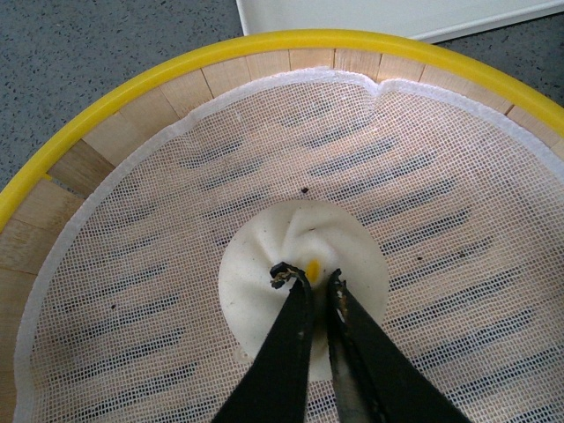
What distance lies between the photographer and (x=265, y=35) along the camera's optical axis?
0.130 m

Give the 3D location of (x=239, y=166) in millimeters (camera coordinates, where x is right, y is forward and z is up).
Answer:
(-18, 152, 22)

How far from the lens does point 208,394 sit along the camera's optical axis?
123mm

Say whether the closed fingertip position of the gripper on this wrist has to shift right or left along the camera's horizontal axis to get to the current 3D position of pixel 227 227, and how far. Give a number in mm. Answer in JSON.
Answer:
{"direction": "left", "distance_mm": 31}

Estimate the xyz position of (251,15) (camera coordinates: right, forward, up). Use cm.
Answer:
(-1.9, 21.5, 12.4)

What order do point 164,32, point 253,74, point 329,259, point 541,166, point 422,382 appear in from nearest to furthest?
point 422,382, point 329,259, point 541,166, point 253,74, point 164,32

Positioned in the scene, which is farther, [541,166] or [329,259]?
[541,166]

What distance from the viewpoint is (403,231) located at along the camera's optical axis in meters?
0.137

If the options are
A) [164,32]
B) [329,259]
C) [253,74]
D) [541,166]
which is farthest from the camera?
[164,32]

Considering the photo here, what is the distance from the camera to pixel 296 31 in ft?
0.423

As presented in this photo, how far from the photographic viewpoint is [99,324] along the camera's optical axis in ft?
0.443

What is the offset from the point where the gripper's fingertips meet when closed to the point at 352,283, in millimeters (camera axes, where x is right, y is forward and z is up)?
(11, -3, 3)

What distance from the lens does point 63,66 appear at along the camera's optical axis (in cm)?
22.4

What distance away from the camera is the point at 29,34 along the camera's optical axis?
0.787 ft

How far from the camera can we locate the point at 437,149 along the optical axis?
5.60 inches

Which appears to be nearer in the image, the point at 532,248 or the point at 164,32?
the point at 532,248

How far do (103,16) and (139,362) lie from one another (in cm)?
22.9

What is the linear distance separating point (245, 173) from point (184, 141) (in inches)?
1.16

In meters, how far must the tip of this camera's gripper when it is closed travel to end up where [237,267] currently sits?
0.023

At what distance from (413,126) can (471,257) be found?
56mm

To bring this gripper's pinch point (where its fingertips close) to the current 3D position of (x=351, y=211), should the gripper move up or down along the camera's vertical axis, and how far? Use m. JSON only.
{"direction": "up", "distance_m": 0.023}

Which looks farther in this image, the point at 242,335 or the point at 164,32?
the point at 164,32

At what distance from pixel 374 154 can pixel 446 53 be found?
0.147ft

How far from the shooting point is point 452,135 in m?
0.137

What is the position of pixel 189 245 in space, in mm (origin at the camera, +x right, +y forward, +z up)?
(-37, 143, -12)

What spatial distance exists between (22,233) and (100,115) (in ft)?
0.165

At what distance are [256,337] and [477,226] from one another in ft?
0.311
